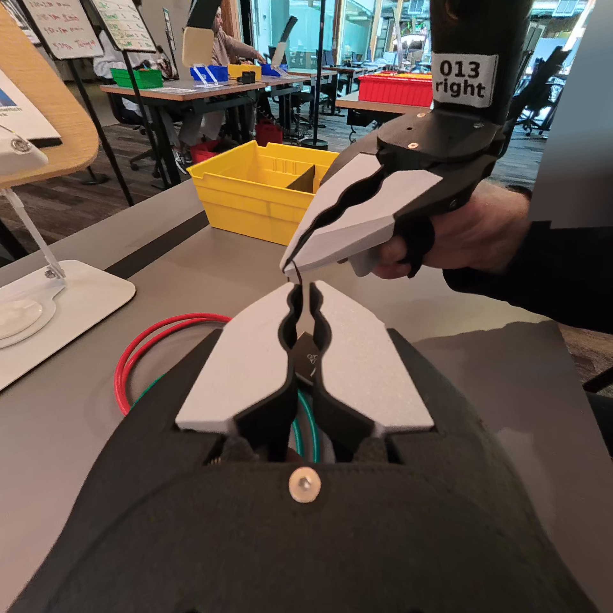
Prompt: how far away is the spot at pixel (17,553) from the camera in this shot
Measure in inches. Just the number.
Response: 6.7

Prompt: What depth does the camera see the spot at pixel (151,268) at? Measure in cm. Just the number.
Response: 39.0

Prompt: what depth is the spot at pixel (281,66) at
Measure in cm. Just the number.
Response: 317.2

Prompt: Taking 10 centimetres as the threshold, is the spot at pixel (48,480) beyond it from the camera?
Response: Yes

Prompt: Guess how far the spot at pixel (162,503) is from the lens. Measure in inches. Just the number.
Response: 1.8

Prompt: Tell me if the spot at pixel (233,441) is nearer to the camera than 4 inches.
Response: Yes

